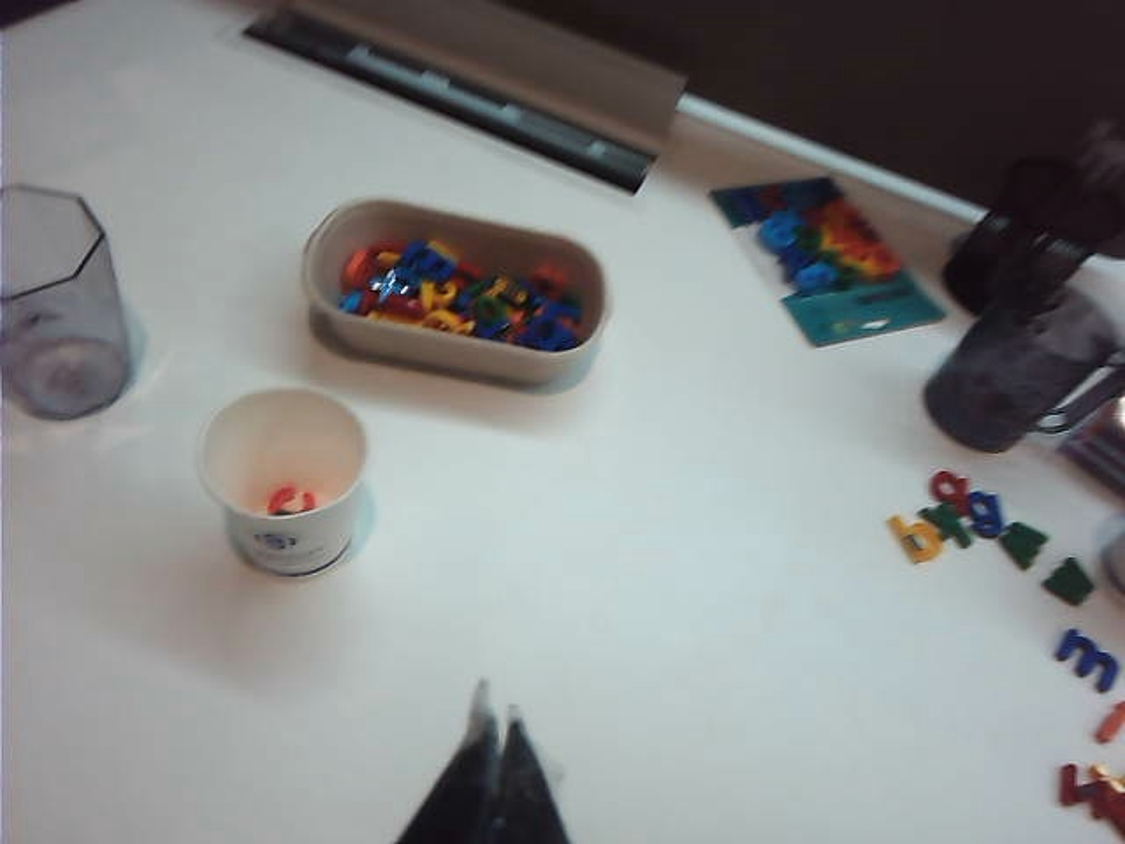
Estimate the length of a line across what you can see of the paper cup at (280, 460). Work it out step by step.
Real size ~ 9.0 cm
Endpoints: (264, 568), (291, 389)
Size in pixels = sqrt((291 - 264)**2 + (568 - 389)**2) = 181 px
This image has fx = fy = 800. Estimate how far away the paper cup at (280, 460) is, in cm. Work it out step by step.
Depth = focal length * real size / size in pixels = 800 * 9.0 / 181 = 39.8 cm
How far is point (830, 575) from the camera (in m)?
0.478
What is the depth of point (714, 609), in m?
0.450
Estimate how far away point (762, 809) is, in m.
0.391
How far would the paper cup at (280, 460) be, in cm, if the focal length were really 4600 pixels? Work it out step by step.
Depth = focal length * real size / size in pixels = 4600 * 9.0 / 181 = 228.7 cm
